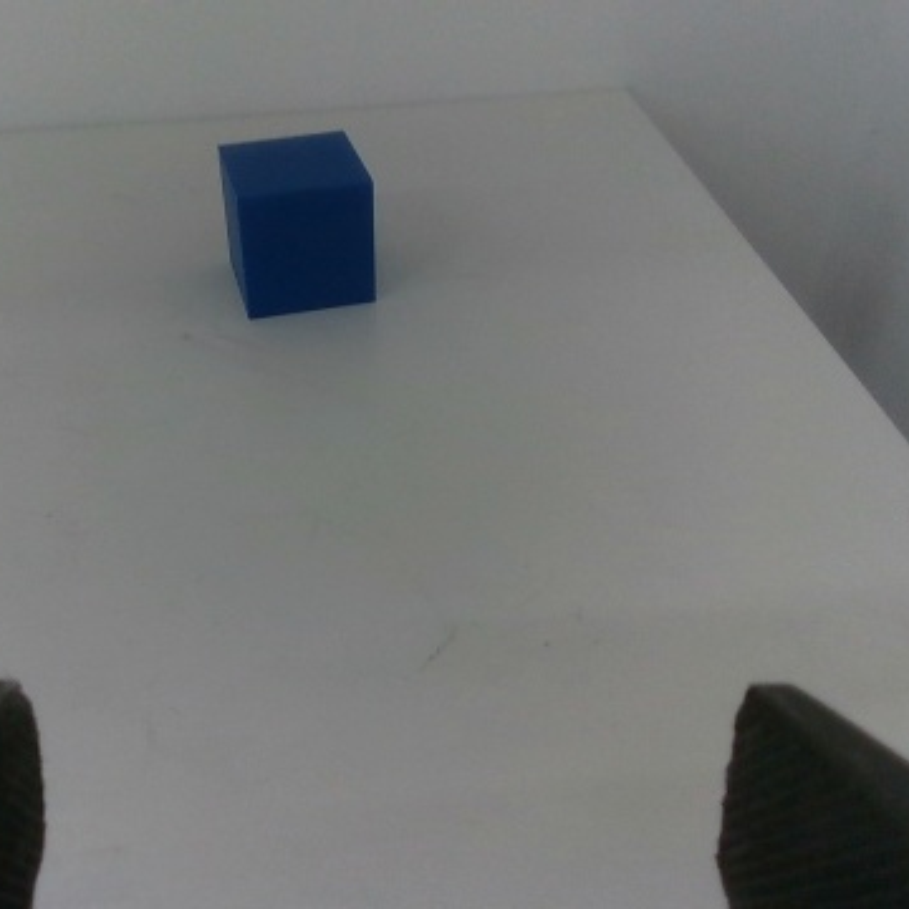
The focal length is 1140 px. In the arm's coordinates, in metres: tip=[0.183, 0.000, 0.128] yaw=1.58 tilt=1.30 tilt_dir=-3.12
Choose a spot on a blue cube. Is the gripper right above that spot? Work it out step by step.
Blue cube: pixel (301, 228)
Going straight down, the gripper lands: below the picture
Offset right in the picture ≈ -0.020 m
Offset up in the picture ≈ 0.318 m
Picture right, in the arm's axes = (cos(yaw), sin(yaw)) = (cos(1.58), sin(1.58)) = (-0.009, 1.000)
Picture up, in the arm's axes = (-sin(yaw), cos(yaw)) = (-1.000, -0.009)
Move = offset right · picture right + offset up · picture up = -0.020 · (-0.009, 1.000) + 0.318 · (-1.000, -0.009) = (-0.318, -0.023) m
Goal = tip + move = (0.183, 0.000) + (-0.318, -0.023) = (-0.135, -0.023) m
Length of the move = √((-0.318)² + (-0.023)²) = 0.319 m
Lined up (within 0.02 m)? 0.319 ≥ 0.02, so no
